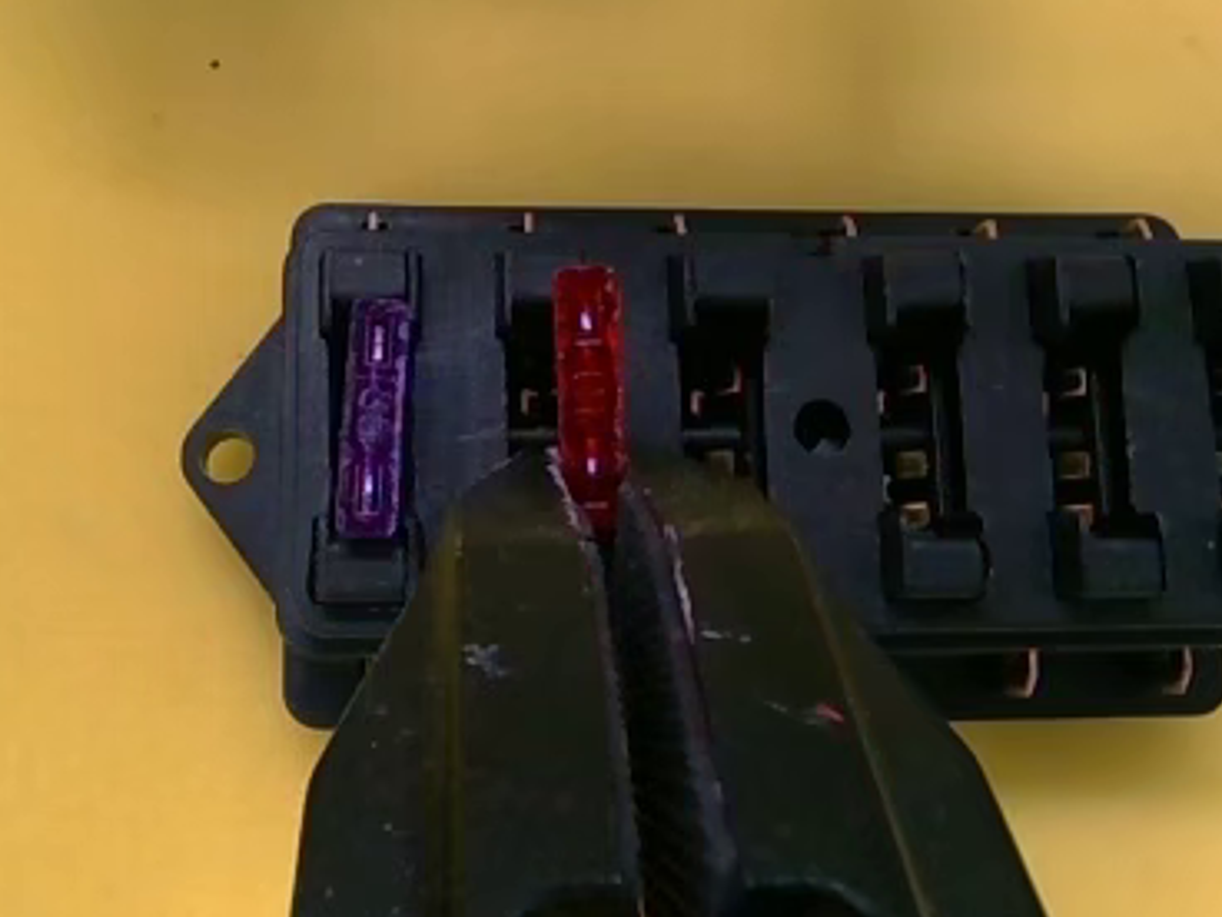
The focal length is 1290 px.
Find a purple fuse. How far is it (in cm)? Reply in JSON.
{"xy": [380, 343], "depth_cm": 10.9}
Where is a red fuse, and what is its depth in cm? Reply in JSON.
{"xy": [586, 294], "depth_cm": 10.5}
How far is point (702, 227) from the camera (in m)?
0.121
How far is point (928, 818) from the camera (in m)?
0.061
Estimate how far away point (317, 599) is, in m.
0.105
